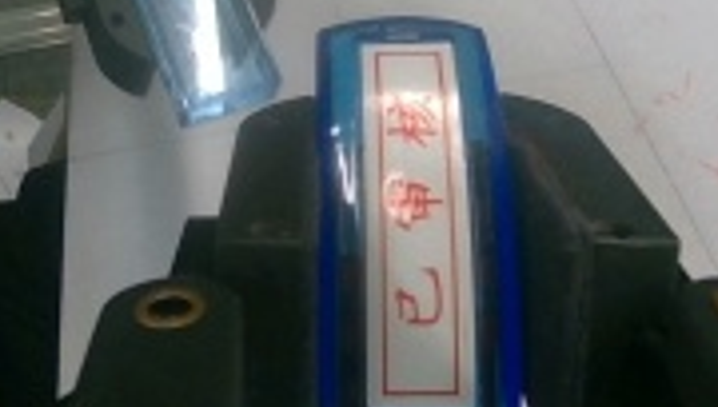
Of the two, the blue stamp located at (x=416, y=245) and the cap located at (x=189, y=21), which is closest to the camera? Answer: Of the blue stamp located at (x=416, y=245) and the cap located at (x=189, y=21), the camera is closer to the blue stamp.
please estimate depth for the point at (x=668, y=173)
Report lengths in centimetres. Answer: From the viewpoint of this photo, the point at (x=668, y=173) is 28.9 cm away.
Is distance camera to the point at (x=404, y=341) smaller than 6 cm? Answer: no
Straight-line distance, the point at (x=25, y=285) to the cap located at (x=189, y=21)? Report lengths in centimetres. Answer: The distance from the point at (x=25, y=285) to the cap located at (x=189, y=21) is 21.3 cm.
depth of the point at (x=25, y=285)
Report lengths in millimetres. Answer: The distance between the lens and the point at (x=25, y=285) is 355 mm.
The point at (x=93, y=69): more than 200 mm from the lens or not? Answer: yes
